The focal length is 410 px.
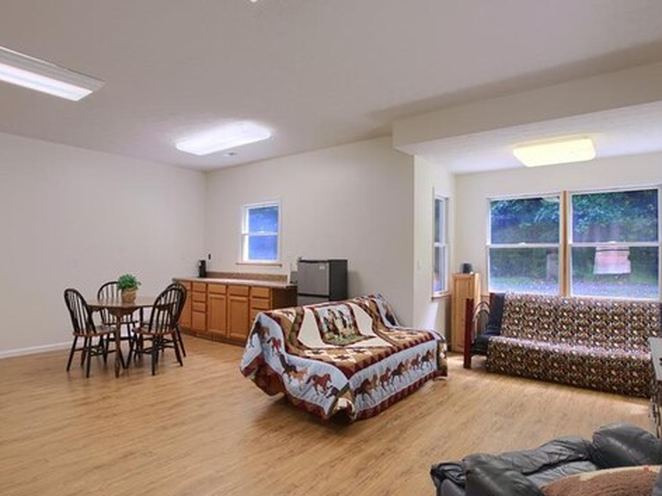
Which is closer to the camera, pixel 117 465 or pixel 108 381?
pixel 117 465

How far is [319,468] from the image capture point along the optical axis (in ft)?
8.19

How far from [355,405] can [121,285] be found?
2975mm

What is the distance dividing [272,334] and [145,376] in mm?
1690

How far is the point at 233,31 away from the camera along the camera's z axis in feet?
8.85

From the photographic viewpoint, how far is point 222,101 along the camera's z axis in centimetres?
390

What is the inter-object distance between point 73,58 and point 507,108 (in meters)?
3.66

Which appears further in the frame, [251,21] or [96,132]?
[96,132]

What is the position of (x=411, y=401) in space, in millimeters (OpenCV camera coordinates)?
(710, 1389, 3792)

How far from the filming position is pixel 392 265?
5.16 m

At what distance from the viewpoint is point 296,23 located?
8.62 feet

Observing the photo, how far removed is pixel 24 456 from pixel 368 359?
2492mm

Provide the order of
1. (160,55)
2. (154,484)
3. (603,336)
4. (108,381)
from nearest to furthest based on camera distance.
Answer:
(154,484)
(160,55)
(108,381)
(603,336)

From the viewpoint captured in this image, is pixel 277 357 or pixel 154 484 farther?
pixel 277 357

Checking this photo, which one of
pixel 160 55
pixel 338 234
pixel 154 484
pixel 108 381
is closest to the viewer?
pixel 154 484

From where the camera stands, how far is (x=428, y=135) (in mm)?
4347

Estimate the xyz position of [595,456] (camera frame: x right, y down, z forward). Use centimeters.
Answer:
(112, 90, 188)

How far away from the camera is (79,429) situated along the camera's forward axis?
283cm

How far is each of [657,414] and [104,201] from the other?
6386mm

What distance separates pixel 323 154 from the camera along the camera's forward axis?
5.80 meters

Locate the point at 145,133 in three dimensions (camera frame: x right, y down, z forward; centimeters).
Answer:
(-231, -141, 490)

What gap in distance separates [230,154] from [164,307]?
2598 millimetres

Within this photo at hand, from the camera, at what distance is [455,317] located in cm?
588
